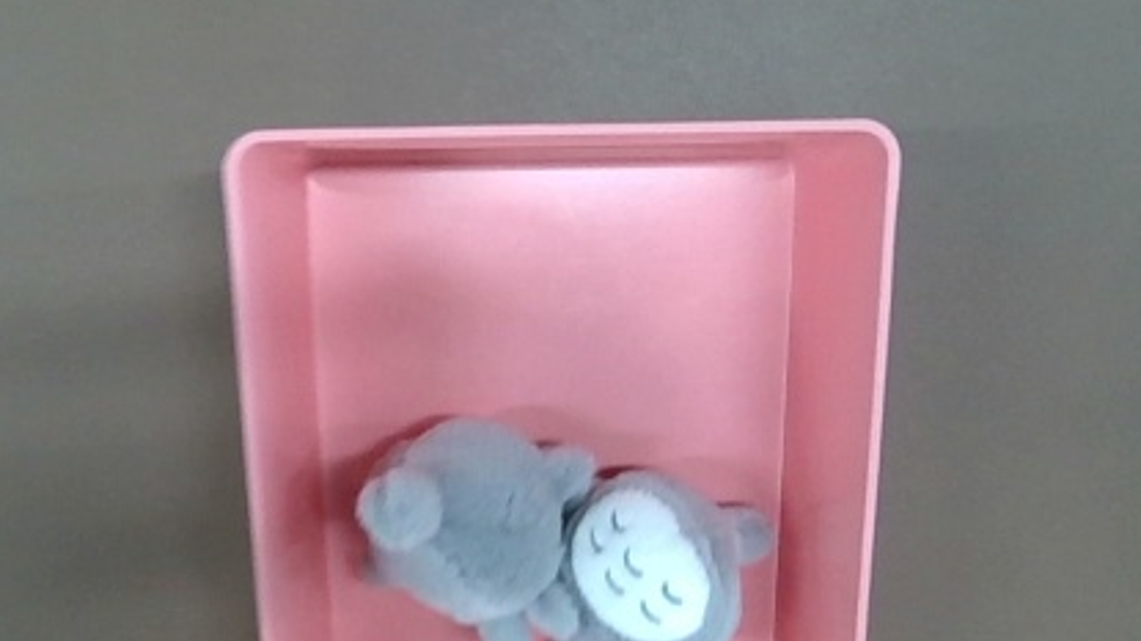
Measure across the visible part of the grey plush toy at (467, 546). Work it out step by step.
Actual size ≈ 8.6 cm
Edges: (458, 619), (484, 423)
Size in the image = sqrt((484 - 458)^2 + (619 - 423)^2) = 198 px
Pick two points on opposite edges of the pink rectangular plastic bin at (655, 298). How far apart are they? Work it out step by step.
Actual size ≈ 24.2 cm
Edges: (251, 520), (872, 510)
Size in the image = sqrt((872 - 251)^2 + (520 - 510)^2) = 621 px
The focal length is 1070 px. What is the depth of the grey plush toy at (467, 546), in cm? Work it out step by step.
Distance from the camera = focal length * actual size / size in the image = 1070 * 8.6 / 198 = 46.5 cm
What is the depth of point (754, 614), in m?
0.52
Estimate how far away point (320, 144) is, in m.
0.40
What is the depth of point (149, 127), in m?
0.47
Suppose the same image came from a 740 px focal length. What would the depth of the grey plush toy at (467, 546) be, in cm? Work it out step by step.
Distance from the camera = focal length * actual size / size in the image = 740 * 8.6 / 198 = 32.1 cm
